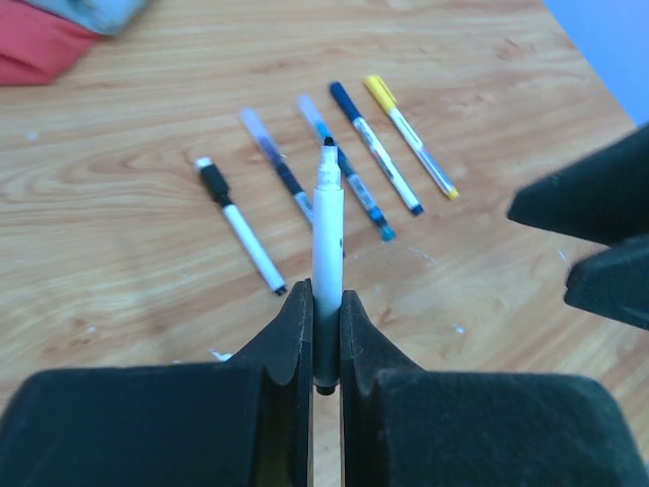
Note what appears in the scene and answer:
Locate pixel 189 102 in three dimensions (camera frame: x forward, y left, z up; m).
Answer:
(0.305, 0.110, 0.111)

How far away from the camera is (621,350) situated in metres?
0.365

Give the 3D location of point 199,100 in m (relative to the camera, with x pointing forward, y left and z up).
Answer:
(0.309, 0.103, 0.114)

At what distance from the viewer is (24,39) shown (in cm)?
25.0

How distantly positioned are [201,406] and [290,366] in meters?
0.045

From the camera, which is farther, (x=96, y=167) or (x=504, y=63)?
(x=504, y=63)

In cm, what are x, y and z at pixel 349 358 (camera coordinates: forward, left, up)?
(8.3, -0.4, -2.3)

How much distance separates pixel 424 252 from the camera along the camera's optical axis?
328mm

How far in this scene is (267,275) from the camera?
265 millimetres

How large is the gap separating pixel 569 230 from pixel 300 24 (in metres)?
0.335

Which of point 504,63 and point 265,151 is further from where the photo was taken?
point 504,63

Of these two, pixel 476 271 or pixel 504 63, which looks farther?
pixel 504 63

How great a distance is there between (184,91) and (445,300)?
0.866 feet

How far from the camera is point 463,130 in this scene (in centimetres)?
40.8

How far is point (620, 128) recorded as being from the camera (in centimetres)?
52.8

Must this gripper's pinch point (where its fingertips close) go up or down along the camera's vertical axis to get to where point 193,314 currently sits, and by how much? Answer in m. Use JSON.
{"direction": "down", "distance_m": 0.023}

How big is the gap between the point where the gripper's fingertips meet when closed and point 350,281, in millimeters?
145

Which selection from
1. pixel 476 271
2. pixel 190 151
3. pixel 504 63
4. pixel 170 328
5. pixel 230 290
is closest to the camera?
pixel 170 328

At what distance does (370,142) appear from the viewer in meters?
0.345

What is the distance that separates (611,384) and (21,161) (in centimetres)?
48.5

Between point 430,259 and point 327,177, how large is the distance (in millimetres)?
233

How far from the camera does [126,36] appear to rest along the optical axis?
1.010 ft

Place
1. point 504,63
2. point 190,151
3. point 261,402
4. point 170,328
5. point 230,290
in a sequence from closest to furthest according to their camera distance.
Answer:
point 261,402 → point 170,328 → point 230,290 → point 190,151 → point 504,63

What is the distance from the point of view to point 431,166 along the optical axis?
1.180 feet

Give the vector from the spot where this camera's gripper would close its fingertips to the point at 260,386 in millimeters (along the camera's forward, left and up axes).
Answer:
(-114, 6, 6)

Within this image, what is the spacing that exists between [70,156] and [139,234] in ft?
0.230

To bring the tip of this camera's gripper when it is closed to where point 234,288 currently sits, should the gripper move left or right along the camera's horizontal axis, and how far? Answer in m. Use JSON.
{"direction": "left", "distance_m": 0.063}
